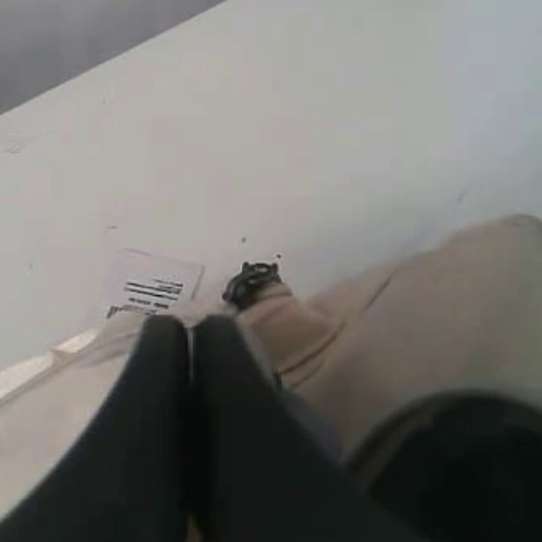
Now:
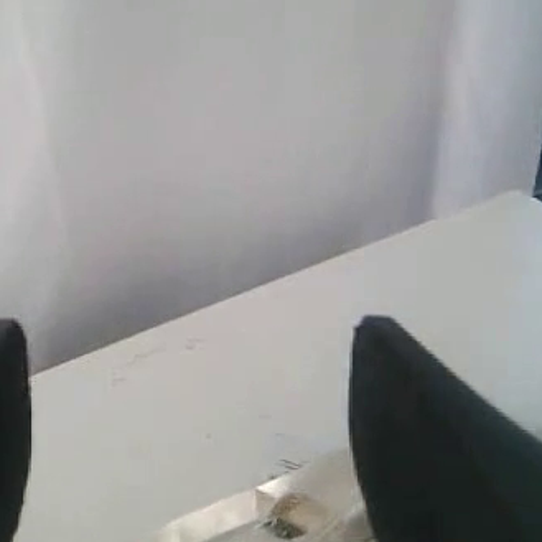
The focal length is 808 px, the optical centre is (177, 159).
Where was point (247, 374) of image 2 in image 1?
[91, 177]
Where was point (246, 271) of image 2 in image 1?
[101, 42]
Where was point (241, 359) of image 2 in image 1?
[83, 158]
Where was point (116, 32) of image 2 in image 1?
out of view
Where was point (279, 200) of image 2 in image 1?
out of view
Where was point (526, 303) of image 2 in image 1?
[451, 35]
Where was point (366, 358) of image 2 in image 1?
on the gripper
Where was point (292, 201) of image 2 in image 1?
out of view
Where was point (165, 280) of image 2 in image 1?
out of view
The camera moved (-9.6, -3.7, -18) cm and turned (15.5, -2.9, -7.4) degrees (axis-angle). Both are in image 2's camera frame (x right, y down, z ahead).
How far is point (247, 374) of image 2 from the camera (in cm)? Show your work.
Match in image 1: (91, 177)
Lens distortion: small
Without the rotation = (91, 177) rotated by (-15.5, 2.9, 7.4) degrees = (113, 392)
Disparity in x = 113 - 247 = -134 px
Pixels from centre = 113 - 177 = -64 px
Depth = (focal length · move right - pixels from centre · move ahead) / disparity = (808 · (-9.6) - (-64) · (-18)) / (-134) = (-7756.8 - 1152) / (-134) = -8908.8 / (-134) = 66.5 cm
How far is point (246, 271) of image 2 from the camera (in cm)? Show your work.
Match in image 1: (101, 42)
Lens distortion: small
Without the rotation = (101, 42) rotated by (-15.5, 2.9, 7.4) degrees = (144, 255)
Disparity in x = 144 - 246 = -102 px
Pixels from centre = 144 - 177 = -33 px
Depth = (focal length · move right - pixels from centre · move ahead) / disparity = (808 · (-9.6) - (-33) · (-18)) / (-102) = (-7756.8 - 594) / (-102) = -8350.8 / (-102) = 81.9 cm
